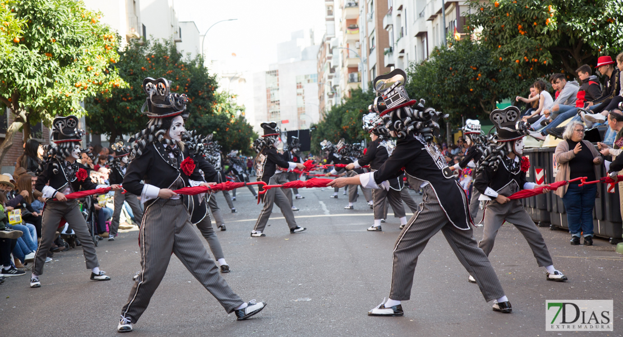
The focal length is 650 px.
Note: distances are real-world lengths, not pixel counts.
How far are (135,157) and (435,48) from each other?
2216 cm

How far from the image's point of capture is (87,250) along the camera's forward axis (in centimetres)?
830

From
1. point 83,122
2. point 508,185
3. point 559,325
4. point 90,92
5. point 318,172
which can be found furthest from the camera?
point 318,172

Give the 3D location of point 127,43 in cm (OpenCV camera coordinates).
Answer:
(-966, -656, 3416)

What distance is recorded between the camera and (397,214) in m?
12.6

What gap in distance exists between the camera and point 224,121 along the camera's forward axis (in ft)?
139

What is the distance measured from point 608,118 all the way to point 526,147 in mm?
3794

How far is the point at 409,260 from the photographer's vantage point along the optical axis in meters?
5.66

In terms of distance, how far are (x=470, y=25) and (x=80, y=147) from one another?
42.8 feet

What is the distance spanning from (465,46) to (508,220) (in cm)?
1885

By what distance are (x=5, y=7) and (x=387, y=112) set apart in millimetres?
10007

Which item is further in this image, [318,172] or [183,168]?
[318,172]

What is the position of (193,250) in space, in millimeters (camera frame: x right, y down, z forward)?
(-1021, 706, 5617)

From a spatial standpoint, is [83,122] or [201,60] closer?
[83,122]

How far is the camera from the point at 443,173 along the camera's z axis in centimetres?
562

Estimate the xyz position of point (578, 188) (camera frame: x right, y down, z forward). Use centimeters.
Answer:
(395, 30, 962)

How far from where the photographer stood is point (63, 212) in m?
8.28

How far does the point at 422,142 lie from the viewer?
221 inches

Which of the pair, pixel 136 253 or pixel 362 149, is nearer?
pixel 136 253

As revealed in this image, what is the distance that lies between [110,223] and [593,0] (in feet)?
39.9

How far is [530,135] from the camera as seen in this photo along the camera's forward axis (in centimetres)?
1305

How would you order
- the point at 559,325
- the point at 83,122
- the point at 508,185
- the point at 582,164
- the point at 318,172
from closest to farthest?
the point at 559,325
the point at 508,185
the point at 582,164
the point at 83,122
the point at 318,172

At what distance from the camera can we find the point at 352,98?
50.3 metres
